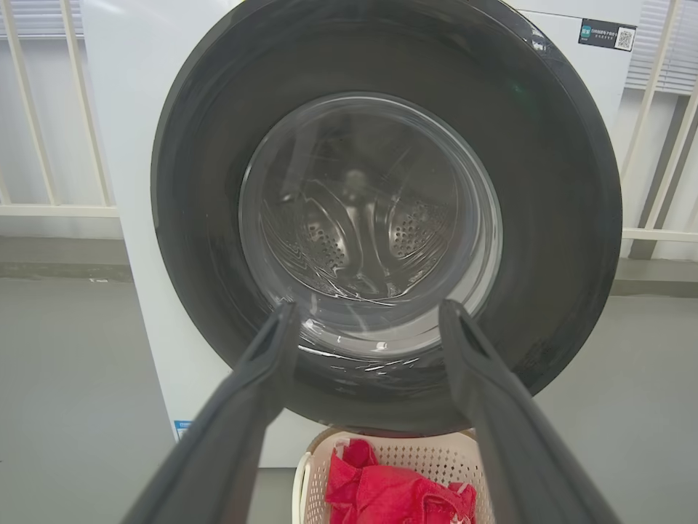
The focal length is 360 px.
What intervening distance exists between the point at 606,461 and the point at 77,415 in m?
1.107

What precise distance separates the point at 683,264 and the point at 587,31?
5.192ft

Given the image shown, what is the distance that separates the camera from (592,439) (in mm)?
760

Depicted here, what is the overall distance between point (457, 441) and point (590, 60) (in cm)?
56.6

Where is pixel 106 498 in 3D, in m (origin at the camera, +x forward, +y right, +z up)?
(0.550, -0.389, -0.377)

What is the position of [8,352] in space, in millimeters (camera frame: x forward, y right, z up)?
(826, -797, -211)

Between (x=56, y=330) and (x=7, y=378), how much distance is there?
18.5 centimetres

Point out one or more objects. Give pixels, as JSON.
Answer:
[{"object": "drum", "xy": [368, 225]}]

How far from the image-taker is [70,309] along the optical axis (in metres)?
1.013

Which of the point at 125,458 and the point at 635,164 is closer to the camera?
the point at 125,458

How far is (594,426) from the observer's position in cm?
80.3

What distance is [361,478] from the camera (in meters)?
0.522

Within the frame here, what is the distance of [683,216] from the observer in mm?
1319

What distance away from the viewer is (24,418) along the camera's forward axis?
66.7 centimetres

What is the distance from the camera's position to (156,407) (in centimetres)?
72.5

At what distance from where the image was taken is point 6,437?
0.626m

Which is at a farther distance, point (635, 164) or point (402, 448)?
point (635, 164)

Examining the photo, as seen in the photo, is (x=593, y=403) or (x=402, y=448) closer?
(x=402, y=448)
